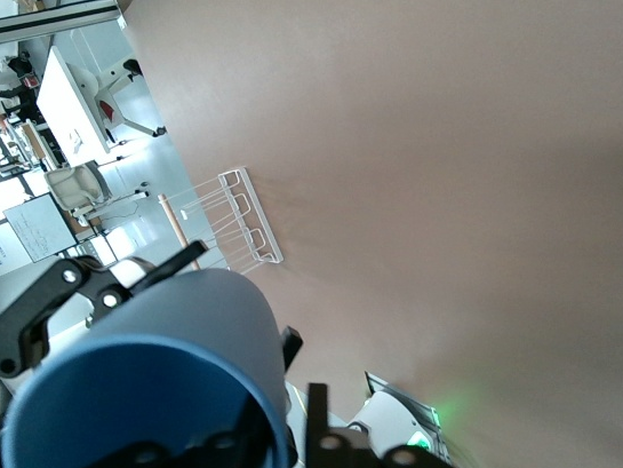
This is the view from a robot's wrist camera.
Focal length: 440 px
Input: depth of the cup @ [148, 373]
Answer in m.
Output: 0.181 meters
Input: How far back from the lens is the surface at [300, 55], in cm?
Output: 64.6 centimeters
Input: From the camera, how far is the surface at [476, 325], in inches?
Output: 23.7 inches
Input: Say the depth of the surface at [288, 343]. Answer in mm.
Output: 246 millimeters
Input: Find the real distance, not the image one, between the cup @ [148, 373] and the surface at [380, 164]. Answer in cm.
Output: 48.9 centimeters
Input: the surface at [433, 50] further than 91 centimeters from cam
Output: no
